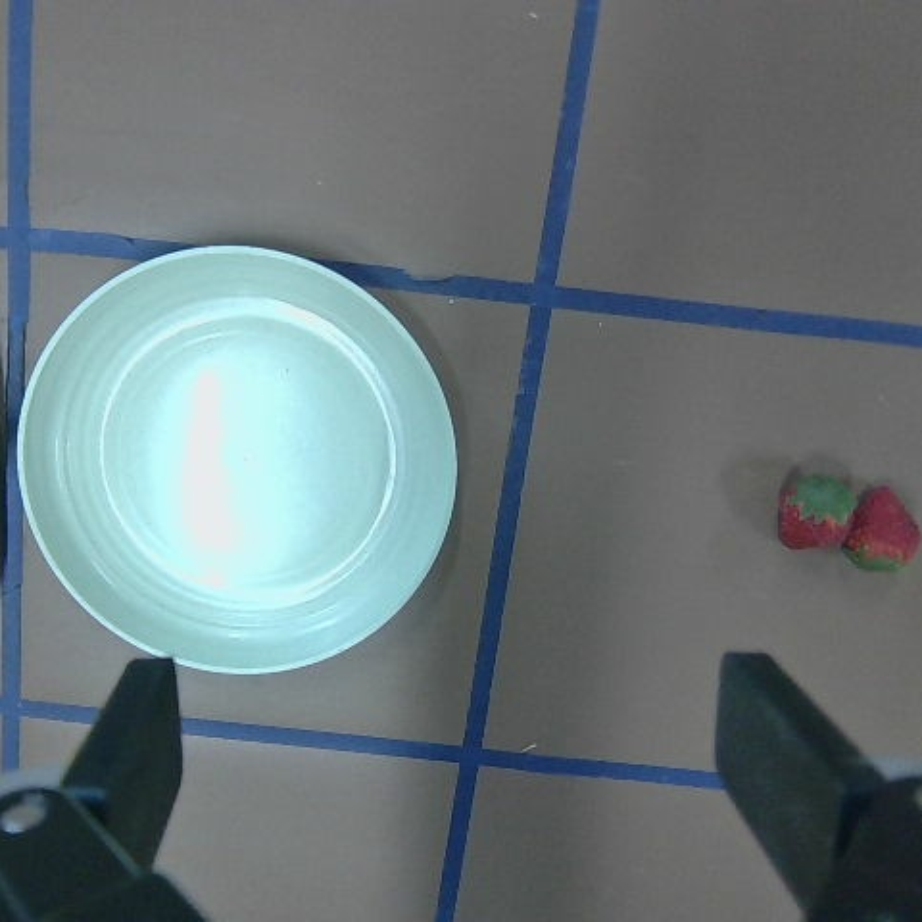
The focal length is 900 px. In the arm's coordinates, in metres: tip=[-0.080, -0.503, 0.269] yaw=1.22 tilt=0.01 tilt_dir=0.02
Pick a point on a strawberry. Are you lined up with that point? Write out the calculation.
Strawberry: at (886, 536)
Spot straight below the gripper: (417, 422)
Gap right in the picture ≈ 0.214 m
Gap up in the picture ≈ -0.054 m
Picture right, in the arm's axes = (cos(yaw), sin(yaw)) = (cos(1.22), sin(1.22)) = (0.344, 0.939)
Picture up, in the arm's axes = (-sin(yaw), cos(yaw)) = (-0.939, 0.344)
Move = gap right × picture right + gap up × picture up = 0.214 × (0.344, 0.939) + (-0.054) × (-0.939, 0.344) = (0.124, 0.182) m
Target = tip + move = (-0.080, -0.503) + (0.124, 0.182) = (0.044, -0.321) m
Length of the move = √(0.124² + 0.182²) = 0.220 m
Lined up (within 0.02 m)? 0.220 ≥ 0.02, so no
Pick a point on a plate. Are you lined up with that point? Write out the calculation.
Plate: at (237, 446)
Spot straight below the gripper: (417, 422)
Gap right in the picture ≈ -0.084 m
Gap up in the picture ≈ -0.013 m
Picture right, in the arm's axes = (cos(yaw), sin(yaw)) = (cos(1.22), sin(1.22)) = (0.344, 0.939)
Picture up, in the arm's axes = (-sin(yaw), cos(yaw)) = (-0.939, 0.344)
Move = gap right × picture right + gap up × picture up = -0.084 × (0.344, 0.939) + (-0.013) × (-0.939, 0.344) = (-0.017, -0.083) m
Target = tip + move = (-0.080, -0.503) + (-0.017, -0.083) = (-0.097, -0.586) m
Length of the move = √((-0.017)² + (-0.083)²) = 0.085 m
Lined up (within 0.02 m)? 0.085 ≥ 0.02, so no
